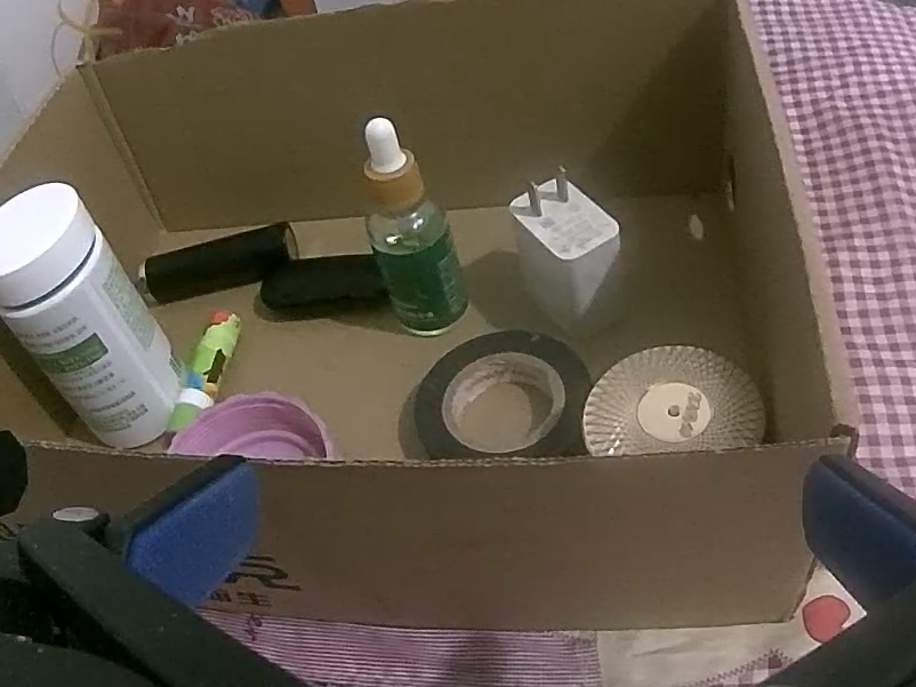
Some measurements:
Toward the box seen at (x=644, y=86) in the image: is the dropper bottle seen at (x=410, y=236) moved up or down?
up

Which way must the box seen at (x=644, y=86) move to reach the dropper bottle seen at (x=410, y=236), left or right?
left

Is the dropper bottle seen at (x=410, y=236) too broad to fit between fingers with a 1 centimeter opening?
yes

